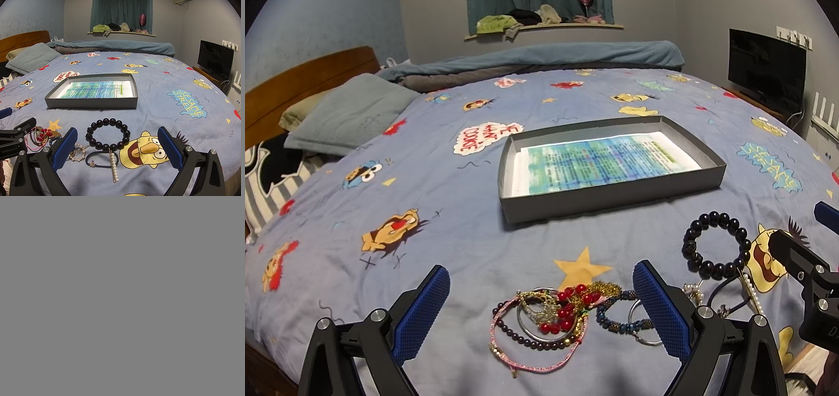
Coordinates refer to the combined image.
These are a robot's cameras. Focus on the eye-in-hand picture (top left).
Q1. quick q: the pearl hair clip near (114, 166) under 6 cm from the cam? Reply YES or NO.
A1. NO

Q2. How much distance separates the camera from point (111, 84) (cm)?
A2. Roughly 40.2 cm

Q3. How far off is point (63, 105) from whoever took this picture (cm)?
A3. Roughly 26.6 cm

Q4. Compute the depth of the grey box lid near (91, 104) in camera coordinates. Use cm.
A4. Roughly 26.2 cm

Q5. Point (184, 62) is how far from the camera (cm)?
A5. Roughly 182.0 cm

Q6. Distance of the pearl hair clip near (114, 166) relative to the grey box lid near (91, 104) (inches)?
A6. Roughly 6.7 in

